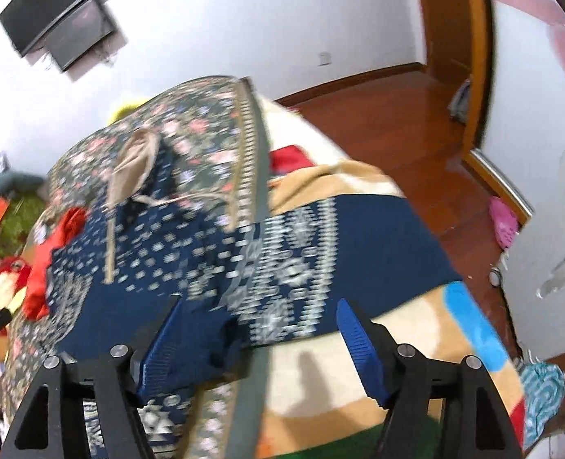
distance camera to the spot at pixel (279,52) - 127 centimeters
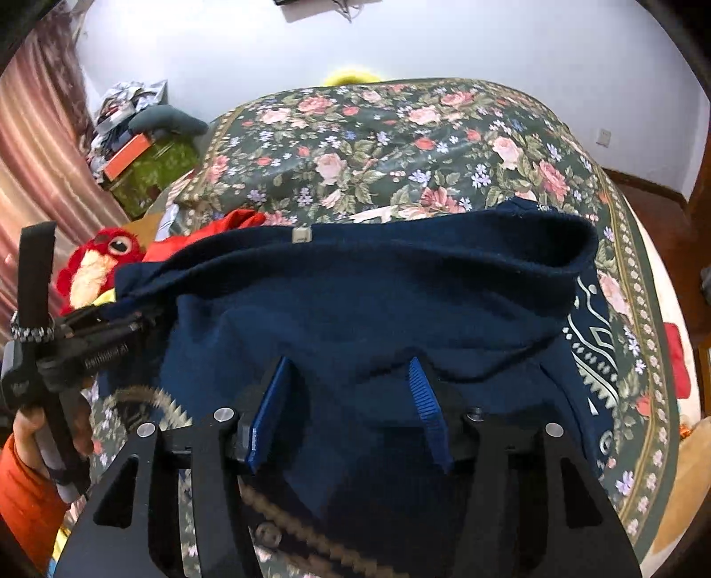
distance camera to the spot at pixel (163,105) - 98 centimeters
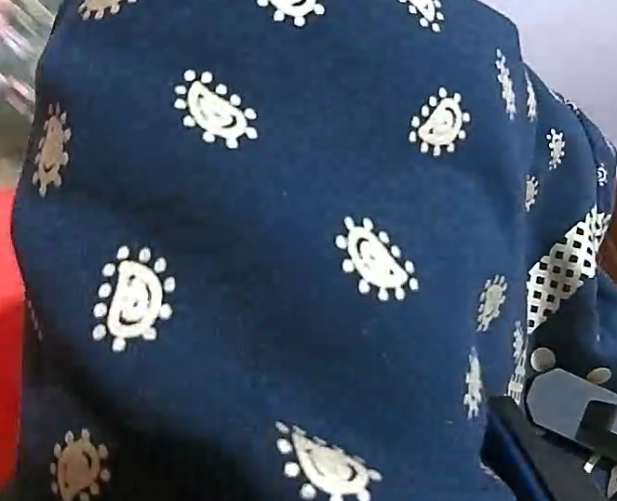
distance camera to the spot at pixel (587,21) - 152 centimeters
